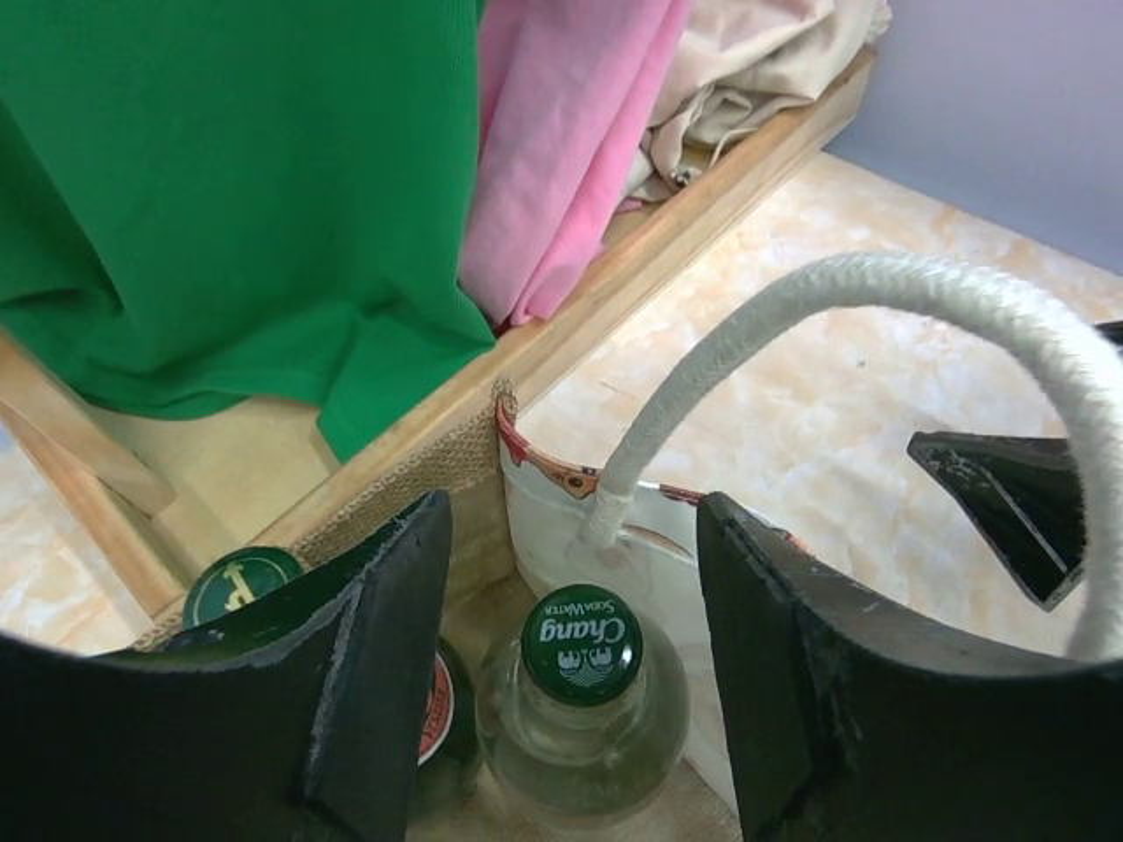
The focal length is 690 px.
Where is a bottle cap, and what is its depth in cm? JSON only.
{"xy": [583, 639], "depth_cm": 14.7}
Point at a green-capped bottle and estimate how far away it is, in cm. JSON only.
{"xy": [583, 700], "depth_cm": 14.4}
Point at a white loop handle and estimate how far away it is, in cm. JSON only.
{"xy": [1074, 363], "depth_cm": 8.5}
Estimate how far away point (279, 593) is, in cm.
9.2
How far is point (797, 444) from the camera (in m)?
0.370
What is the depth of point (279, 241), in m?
0.322
